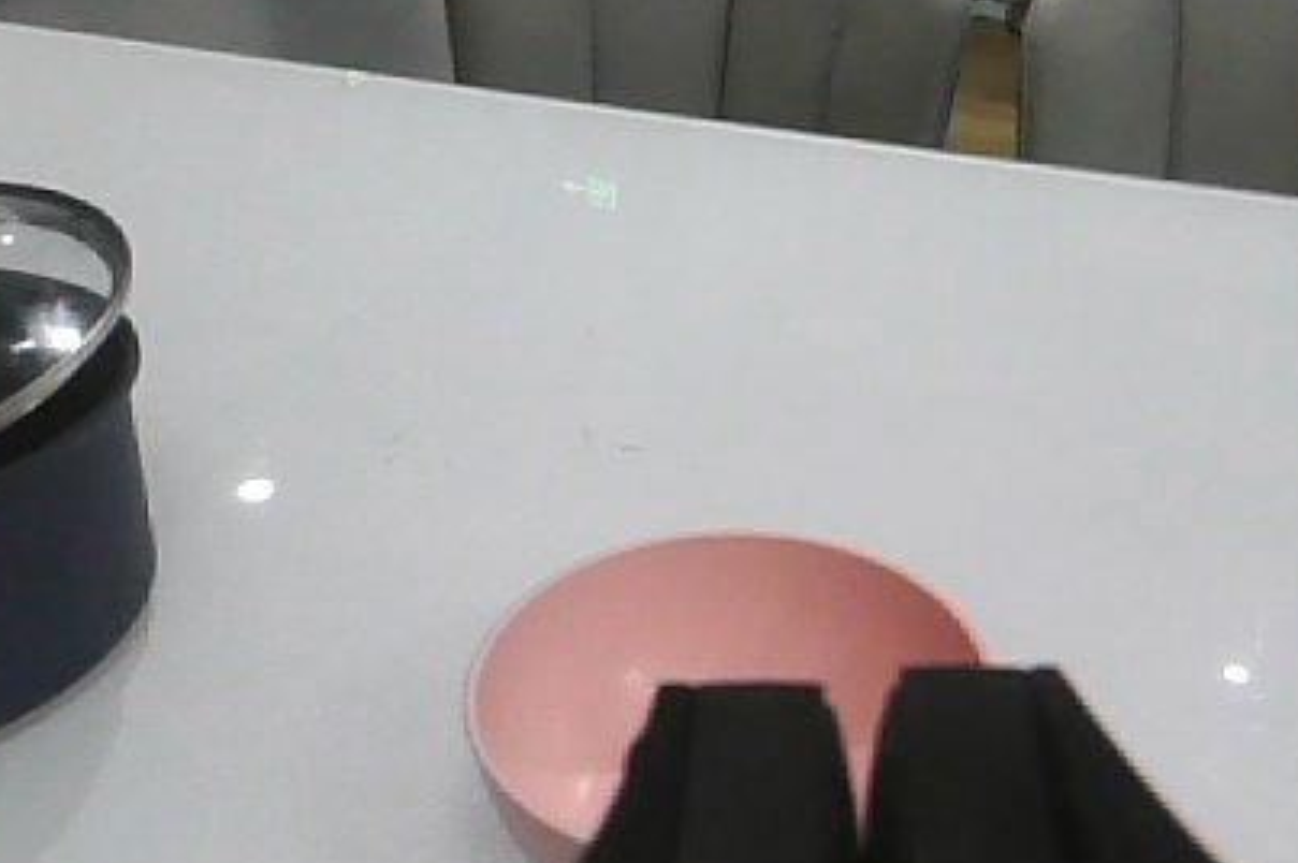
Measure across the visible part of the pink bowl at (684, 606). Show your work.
True span ≈ 13.1 cm
Opposite edges: (475, 742), (957, 613)
Apparent span = √((957 − 475)² + (742 − 613)²) = 499 px
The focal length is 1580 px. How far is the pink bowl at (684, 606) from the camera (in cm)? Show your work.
Distance = focal length × true span ÷ apparent span = 1580 × 13.1 ÷ 499 = 41.5 cm
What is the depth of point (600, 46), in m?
1.452
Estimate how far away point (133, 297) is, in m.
0.717
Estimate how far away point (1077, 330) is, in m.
0.726
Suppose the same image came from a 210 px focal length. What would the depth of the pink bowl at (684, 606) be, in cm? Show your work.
Distance = focal length × true span ÷ apparent span = 210 × 13.1 ÷ 499 = 5.5 cm
